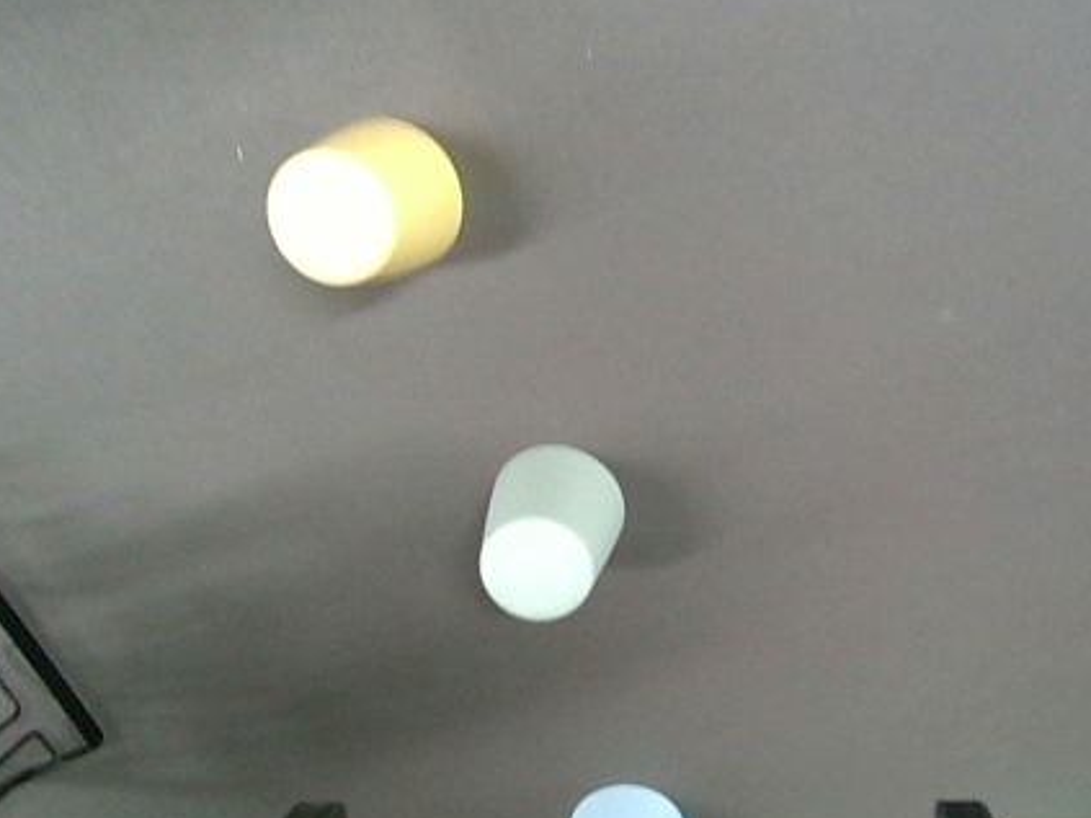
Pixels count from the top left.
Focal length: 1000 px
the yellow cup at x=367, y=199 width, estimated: 7 cm
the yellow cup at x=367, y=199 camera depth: 43 cm
